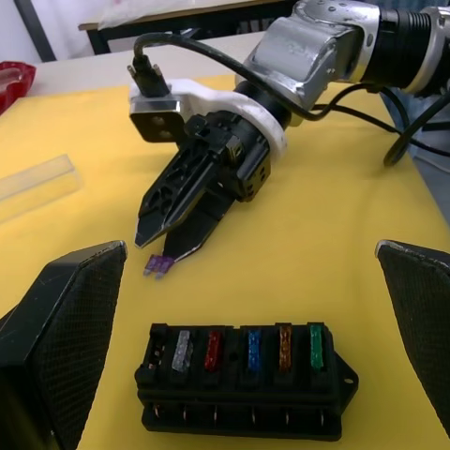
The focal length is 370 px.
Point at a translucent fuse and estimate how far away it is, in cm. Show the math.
Pixel: (181, 363)
Edge pixels: (178, 371), (188, 331)
Size in the image = sqrt((188 - 178)^2 + (371 - 331)^2) = 41 px
Physical size ≈ 2.0 cm
Depth = focal length * physical size / size in the image = 370 * 2.0 / 41 = 18.0 cm
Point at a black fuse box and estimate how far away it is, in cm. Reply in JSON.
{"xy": [277, 380], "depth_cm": 15.9}
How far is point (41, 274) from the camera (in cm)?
7.2
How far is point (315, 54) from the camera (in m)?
0.256
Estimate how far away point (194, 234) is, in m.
0.271
